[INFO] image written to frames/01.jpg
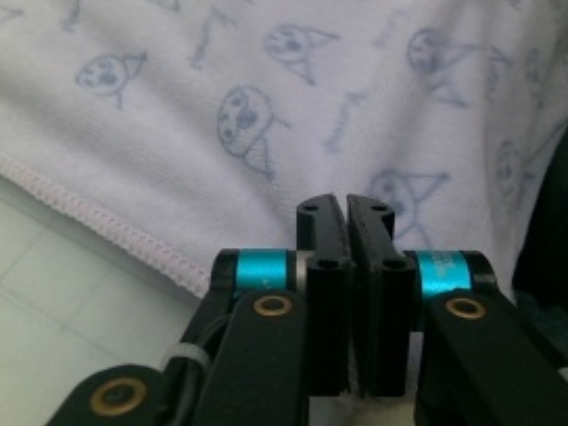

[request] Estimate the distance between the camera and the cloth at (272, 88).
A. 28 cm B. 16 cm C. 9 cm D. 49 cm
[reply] B
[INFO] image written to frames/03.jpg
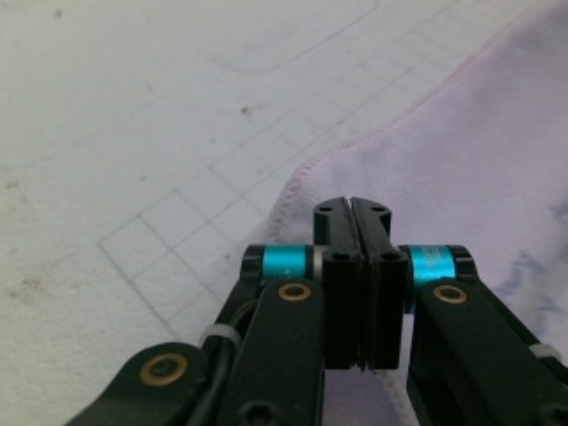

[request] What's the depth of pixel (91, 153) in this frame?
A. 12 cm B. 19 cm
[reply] B
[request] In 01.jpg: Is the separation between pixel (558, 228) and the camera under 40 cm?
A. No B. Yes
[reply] B
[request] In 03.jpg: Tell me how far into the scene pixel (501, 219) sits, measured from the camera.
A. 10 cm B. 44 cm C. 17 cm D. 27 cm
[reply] C
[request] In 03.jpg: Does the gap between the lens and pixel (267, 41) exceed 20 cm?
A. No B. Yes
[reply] B
